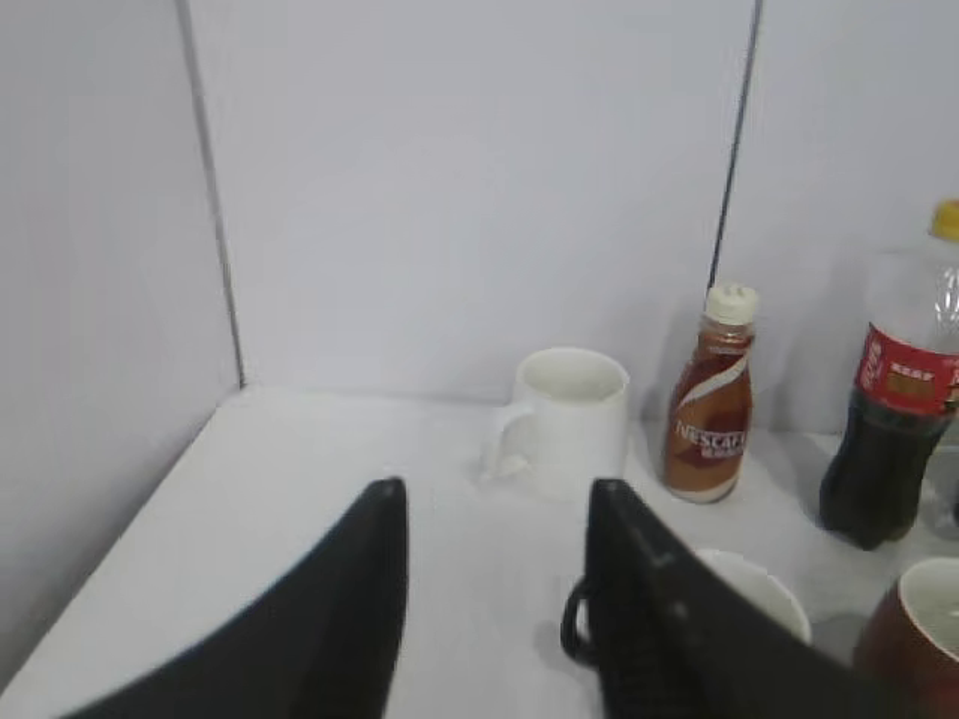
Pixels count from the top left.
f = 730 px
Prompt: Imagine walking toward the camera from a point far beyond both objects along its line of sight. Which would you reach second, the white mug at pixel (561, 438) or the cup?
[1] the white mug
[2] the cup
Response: 2

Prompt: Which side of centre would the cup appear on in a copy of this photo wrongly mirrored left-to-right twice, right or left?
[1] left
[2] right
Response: 2

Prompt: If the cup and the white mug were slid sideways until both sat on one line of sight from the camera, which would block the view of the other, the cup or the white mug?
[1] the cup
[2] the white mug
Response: 1

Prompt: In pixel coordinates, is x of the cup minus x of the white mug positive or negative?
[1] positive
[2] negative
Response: 1

